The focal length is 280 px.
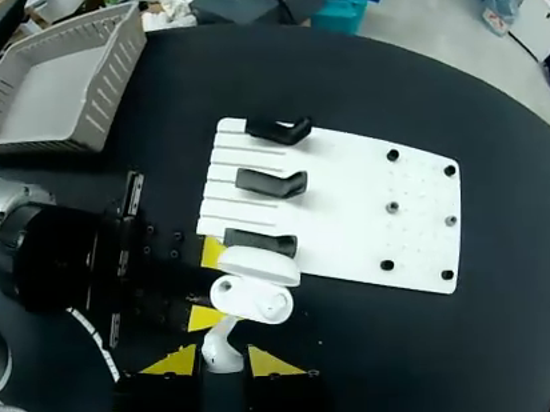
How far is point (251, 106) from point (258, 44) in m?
0.113

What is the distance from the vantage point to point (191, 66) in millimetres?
349

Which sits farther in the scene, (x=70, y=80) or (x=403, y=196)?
(x=70, y=80)

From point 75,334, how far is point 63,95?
387 millimetres

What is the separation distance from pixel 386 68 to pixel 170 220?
352 mm

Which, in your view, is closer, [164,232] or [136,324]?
[164,232]

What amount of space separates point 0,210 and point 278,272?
21.9 cm

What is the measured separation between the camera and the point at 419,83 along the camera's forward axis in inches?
13.30

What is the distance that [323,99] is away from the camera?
0.329 meters

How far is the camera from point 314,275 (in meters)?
0.281

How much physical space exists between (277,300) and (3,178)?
1.677 feet

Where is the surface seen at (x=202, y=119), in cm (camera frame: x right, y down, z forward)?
(-8.5, -10.8, 32.5)

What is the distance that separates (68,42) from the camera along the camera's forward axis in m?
0.347

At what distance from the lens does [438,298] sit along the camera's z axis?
0.896 feet

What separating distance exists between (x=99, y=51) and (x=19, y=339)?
0.505 metres

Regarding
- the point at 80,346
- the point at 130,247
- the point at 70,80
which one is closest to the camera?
the point at 130,247

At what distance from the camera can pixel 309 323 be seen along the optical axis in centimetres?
27.1

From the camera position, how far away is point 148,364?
25.9 centimetres

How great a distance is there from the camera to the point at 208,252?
0.559 ft

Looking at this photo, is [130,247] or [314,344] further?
[314,344]

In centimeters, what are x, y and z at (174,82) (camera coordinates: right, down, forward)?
(-12.9, -17.5, 34.3)

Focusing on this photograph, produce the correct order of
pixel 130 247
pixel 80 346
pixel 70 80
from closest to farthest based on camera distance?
1. pixel 130 247
2. pixel 80 346
3. pixel 70 80

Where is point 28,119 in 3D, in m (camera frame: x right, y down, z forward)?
(-0.428, -0.180, 0.347)
